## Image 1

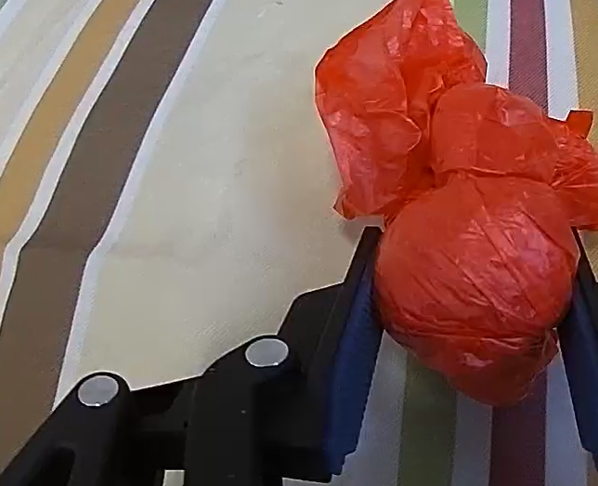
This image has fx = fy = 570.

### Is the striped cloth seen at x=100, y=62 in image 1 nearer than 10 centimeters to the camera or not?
no

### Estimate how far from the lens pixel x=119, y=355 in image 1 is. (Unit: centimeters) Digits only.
15.4

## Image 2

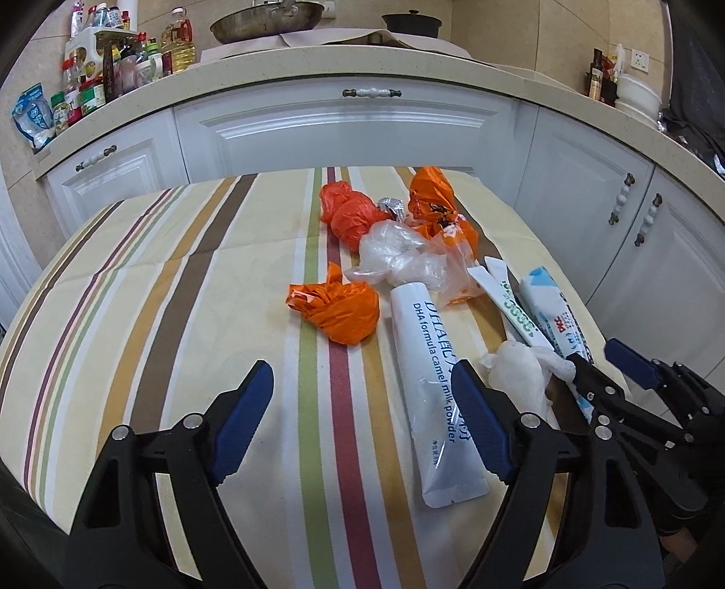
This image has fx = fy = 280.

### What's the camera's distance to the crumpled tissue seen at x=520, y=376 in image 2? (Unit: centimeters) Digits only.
13.6

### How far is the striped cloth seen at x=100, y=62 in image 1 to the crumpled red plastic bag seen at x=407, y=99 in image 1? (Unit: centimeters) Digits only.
15.1

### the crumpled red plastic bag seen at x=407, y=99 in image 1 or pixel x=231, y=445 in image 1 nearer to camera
pixel x=231, y=445 in image 1

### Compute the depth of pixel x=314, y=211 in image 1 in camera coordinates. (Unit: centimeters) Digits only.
15.8

